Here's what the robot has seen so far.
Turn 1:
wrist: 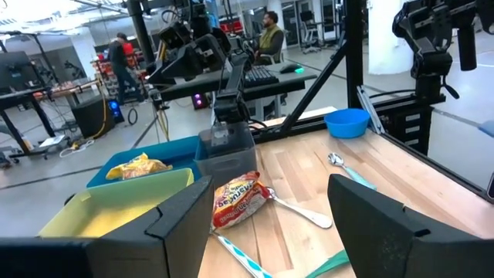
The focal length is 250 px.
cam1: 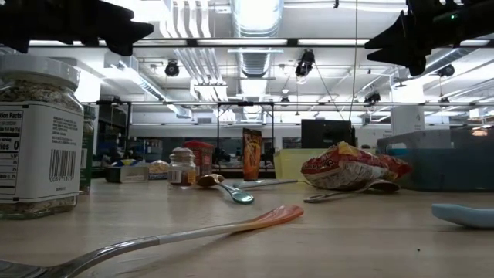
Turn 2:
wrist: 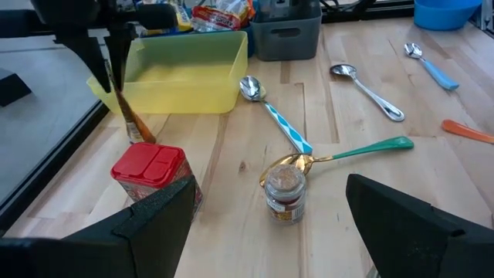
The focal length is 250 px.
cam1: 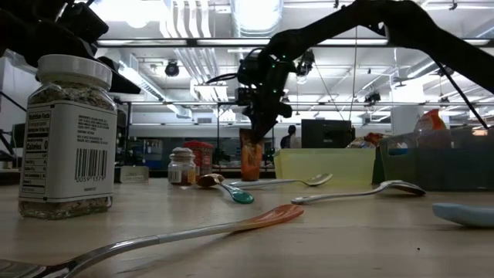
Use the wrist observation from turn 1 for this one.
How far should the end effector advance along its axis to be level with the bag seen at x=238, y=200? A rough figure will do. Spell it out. eleven inches
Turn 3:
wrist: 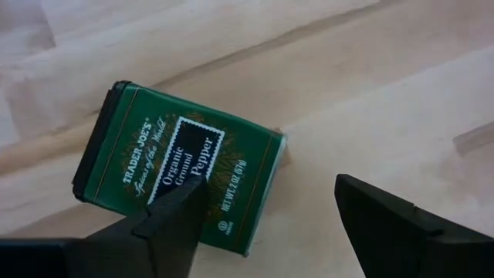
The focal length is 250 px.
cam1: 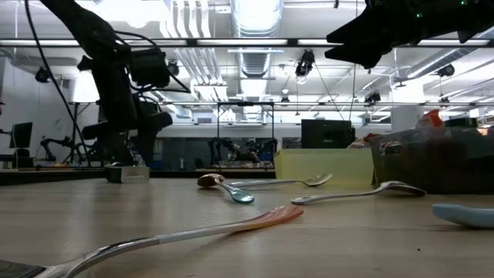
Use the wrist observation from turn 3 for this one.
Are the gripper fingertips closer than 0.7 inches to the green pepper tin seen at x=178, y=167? no
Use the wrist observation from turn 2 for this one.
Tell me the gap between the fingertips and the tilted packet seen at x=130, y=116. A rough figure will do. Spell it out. eleven inches
